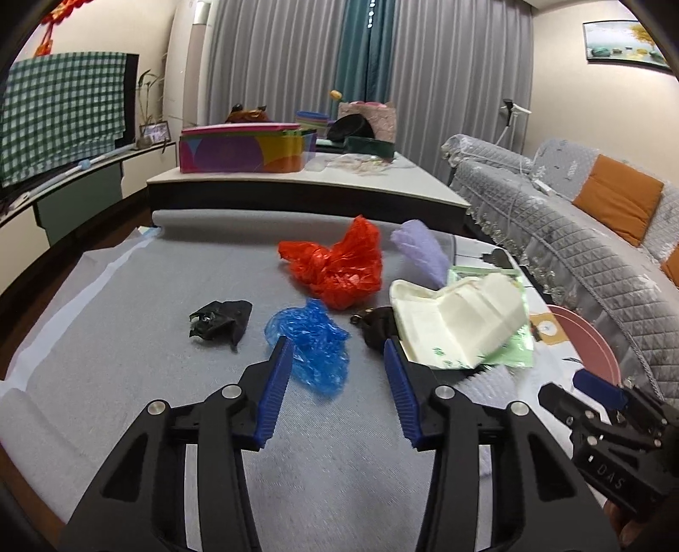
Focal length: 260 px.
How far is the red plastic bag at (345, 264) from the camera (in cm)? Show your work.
Physical size ≈ 9.9 cm
Edges: (298, 280), (381, 252)
Size in the image = √((381 - 298)² + (280 - 252)²) = 88 px
Depth = focal length × physical size / size in the image = 260 × 9.9 / 88 = 29.2 cm
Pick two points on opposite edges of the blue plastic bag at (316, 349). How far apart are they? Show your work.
Physical size ≈ 8.1 cm
Edges: (283, 309), (344, 381)
Size in the image = √((344 - 283)² + (381 - 309)²) = 94 px
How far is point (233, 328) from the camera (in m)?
0.23
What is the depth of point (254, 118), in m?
0.49
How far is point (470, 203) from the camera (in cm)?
133.0
